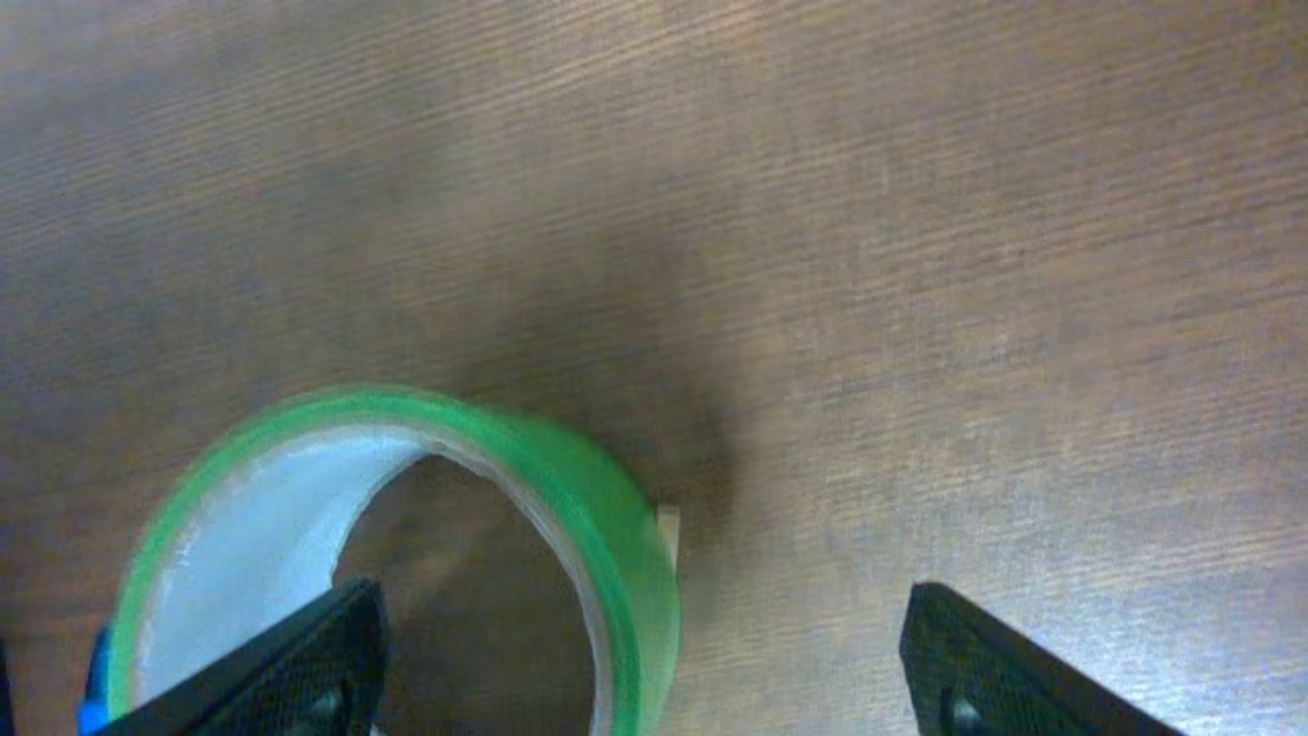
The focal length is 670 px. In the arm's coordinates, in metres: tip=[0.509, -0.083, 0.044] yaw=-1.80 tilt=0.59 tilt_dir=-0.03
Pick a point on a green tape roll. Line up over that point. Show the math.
Green tape roll: pixel (234, 563)
Going straight down, the gripper lands at: (651, 602)
Error right in the image ≈ -0.076 m
Error up in the image ≈ 0.003 m
Image right, in the arm's axes = (cos(yaw), sin(yaw)) = (cos(-1.80), sin(-1.80)) = (-0.227, -0.974)
Image up, in the arm's axes = (-sin(yaw), cos(yaw)) = (0.974, -0.227)
Move = error right · image right + error up · image up = -0.076 · (-0.227, -0.974) + 0.003 · (0.974, -0.227) = (0.020, 0.073) m
New position = tip + move = (0.509, -0.083) + (0.020, 0.073) = (0.529, -0.010) m
Length of the move = √(0.020² + 0.073²) = 0.076 m
Lined up already (within 0.02 m)? 0.076 ≥ 0.02, so no
